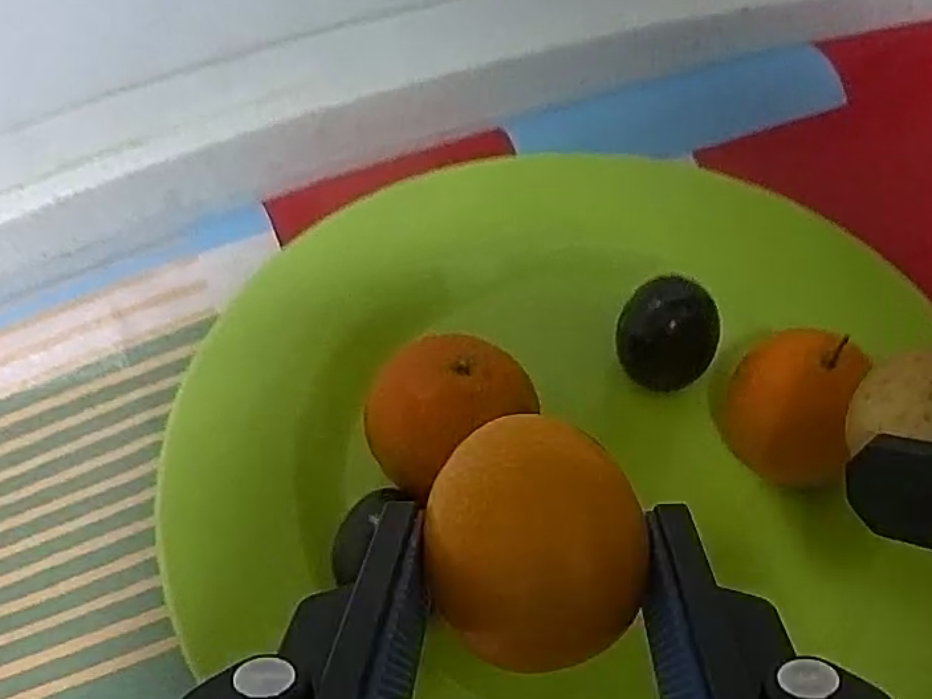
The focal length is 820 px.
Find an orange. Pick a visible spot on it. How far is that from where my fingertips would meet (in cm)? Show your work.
Where the fingertips would meet: pixel (532, 531), depth ≈ 13.1 cm
Orange: pixel (532, 517), depth ≈ 10.3 cm
Forward = object depth − fingertip depth = 10.3 − 13.1 = -2.8 cm
Right of the fingertips ≈ 0.0 cm
Down from the fingertips ≈ -0.9 cm
Straight-line distance = √(forward² + right² + down²) = √((-2.8)² + 0.0² + (-0.9)²) = 2.9 cm
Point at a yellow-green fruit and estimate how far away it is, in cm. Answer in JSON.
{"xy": [930, 398], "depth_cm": 12.5}
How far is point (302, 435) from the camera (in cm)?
19.6
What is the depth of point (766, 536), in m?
0.192
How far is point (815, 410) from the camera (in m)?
0.183
